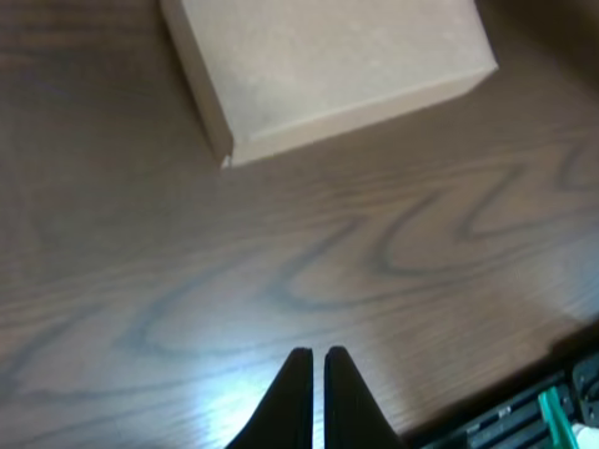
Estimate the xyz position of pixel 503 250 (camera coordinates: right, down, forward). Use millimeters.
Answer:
(207, 26, 402)

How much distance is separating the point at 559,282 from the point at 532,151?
0.470 ft

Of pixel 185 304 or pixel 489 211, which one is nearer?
pixel 185 304

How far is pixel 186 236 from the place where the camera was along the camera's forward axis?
1.055 ft

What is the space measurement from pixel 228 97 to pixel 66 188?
15.5 cm

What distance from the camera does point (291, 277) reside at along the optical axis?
34.3 cm

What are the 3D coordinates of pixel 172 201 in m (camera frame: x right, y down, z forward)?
(-0.099, -0.018, 0.320)

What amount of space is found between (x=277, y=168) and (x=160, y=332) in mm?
159

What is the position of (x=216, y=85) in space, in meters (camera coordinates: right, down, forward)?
(-0.046, -0.078, 0.228)

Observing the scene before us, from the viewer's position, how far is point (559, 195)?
42.6 cm

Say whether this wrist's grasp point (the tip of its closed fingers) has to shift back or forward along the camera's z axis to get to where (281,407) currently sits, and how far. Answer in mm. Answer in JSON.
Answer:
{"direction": "back", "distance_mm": 30}

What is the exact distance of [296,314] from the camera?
34.2 cm

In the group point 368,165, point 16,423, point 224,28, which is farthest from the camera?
point 368,165

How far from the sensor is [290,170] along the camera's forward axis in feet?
1.138

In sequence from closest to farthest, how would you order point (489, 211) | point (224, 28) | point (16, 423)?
point (224, 28) → point (16, 423) → point (489, 211)

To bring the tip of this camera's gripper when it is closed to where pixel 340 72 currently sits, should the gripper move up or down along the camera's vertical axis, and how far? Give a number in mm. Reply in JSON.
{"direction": "up", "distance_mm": 127}

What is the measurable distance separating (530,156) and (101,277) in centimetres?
42.3

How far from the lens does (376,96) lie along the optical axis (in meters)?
0.255

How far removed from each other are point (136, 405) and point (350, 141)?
0.275 m

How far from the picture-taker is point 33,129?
0.975ft

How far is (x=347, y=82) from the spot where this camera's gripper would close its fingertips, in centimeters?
19.8

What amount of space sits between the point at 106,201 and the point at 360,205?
20.6 centimetres

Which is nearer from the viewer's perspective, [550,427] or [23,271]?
[23,271]

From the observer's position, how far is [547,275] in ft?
1.365

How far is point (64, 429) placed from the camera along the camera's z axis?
293 millimetres

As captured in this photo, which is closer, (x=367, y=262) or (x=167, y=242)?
(x=167, y=242)

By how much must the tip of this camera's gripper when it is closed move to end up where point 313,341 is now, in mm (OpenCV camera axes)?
(10, 65, 250)
